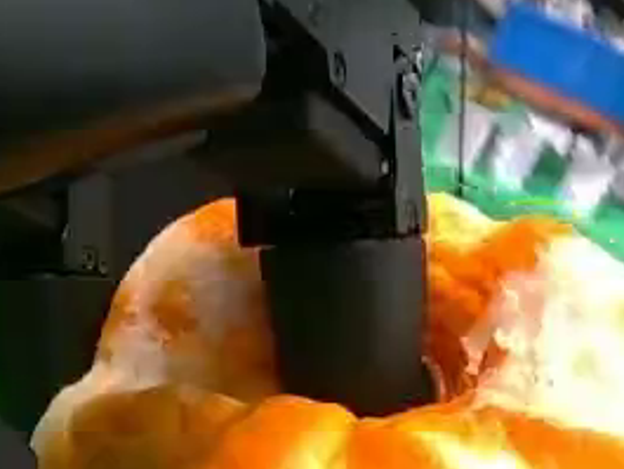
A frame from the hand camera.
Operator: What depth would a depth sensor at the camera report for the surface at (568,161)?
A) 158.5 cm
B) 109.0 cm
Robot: B) 109.0 cm
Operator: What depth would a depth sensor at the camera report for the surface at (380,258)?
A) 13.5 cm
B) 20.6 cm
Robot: A) 13.5 cm
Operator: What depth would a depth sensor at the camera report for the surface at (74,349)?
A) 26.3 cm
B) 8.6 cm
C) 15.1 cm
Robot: C) 15.1 cm
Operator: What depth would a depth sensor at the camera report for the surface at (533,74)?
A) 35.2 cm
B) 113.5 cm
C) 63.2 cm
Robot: B) 113.5 cm
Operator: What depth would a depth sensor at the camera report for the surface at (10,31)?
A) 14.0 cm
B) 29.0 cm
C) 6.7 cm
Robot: C) 6.7 cm
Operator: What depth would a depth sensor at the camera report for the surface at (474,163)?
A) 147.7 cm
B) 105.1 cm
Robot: B) 105.1 cm
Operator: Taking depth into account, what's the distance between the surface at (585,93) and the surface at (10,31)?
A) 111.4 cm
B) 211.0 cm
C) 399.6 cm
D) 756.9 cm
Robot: A) 111.4 cm
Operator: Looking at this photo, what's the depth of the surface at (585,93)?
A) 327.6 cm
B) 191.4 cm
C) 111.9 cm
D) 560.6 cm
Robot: C) 111.9 cm
